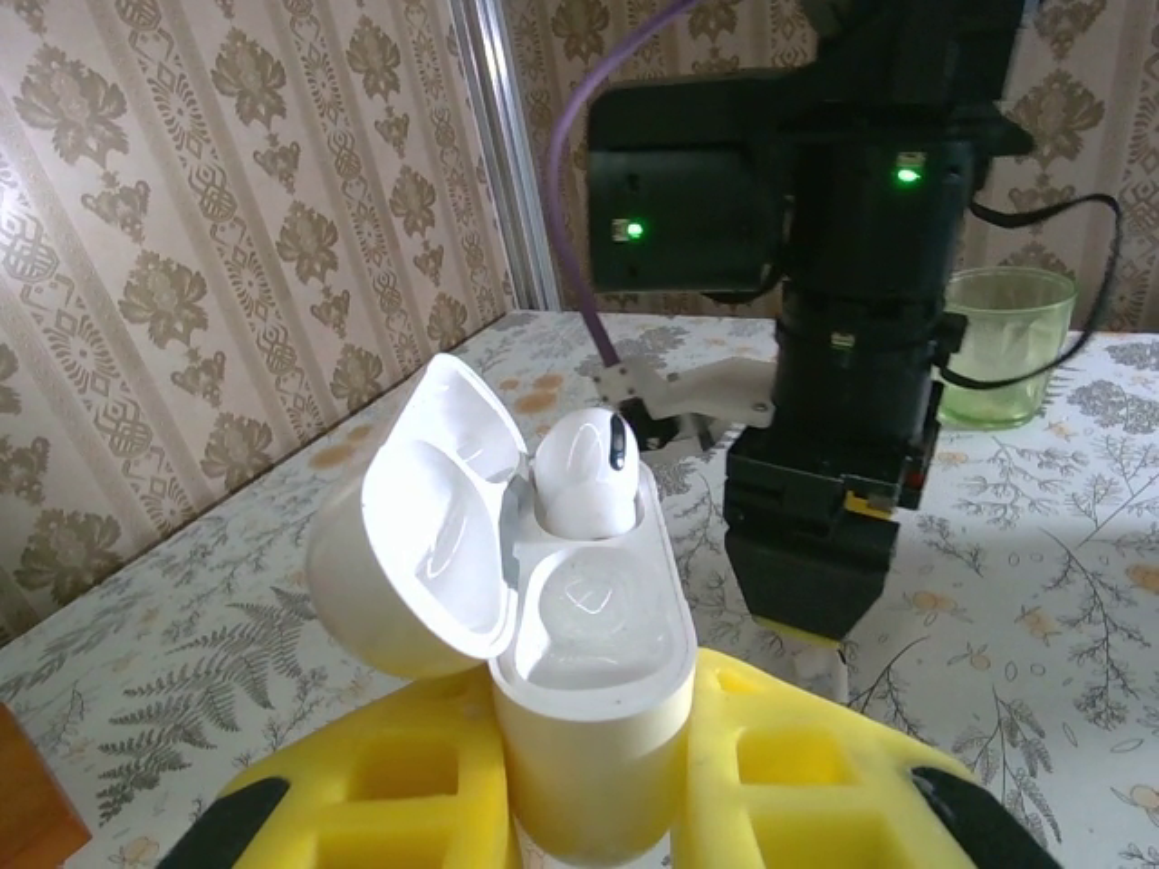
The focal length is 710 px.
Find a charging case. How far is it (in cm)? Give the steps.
Location: (437, 574)
Edge pixels: (378, 438), (683, 748)
Span in the image = √((683 - 378)² + (748 - 438)²) = 435 px
Actual span ≈ 4.6 cm
Depth = focal length · actual span / span in the image = 710 · 4.6 / 435 = 7.5 cm
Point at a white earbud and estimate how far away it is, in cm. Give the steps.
Location: (589, 453)
Edge pixels: (535, 473), (638, 473)
Span in the image = 638 - 535 = 103 px
Actual span ≈ 1.3 cm
Depth = focal length · actual span / span in the image = 710 · 1.3 / 103 = 9.0 cm
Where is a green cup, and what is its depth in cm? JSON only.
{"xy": [1033, 326], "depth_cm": 42.9}
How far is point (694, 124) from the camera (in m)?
0.22
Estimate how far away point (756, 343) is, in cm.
66.6
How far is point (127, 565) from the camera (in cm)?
50.9
